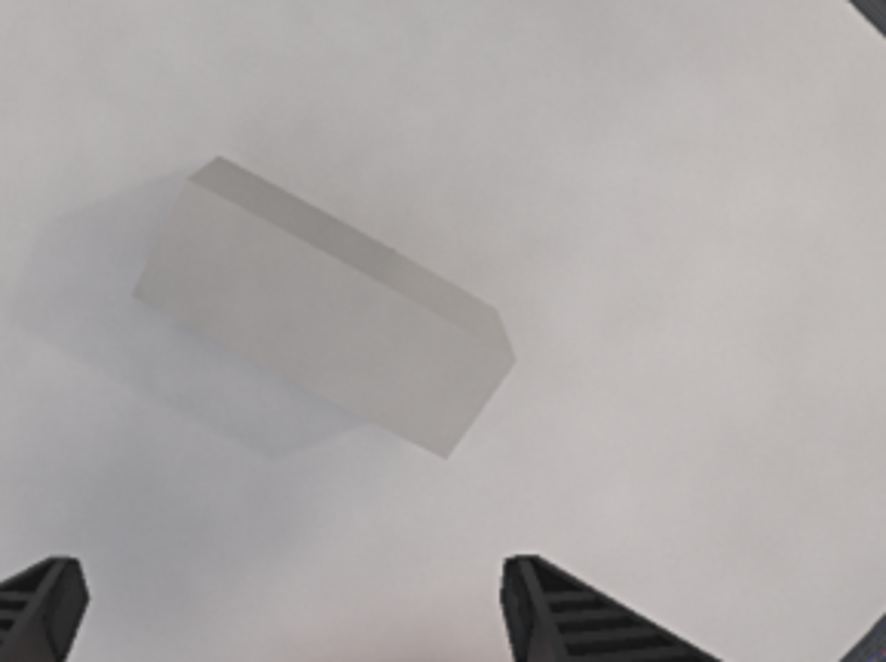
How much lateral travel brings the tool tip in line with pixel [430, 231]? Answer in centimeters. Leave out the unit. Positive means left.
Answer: -3.5
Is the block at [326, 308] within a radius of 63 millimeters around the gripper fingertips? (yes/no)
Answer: no
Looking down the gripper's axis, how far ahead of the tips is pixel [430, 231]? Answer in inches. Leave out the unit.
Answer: 6.0
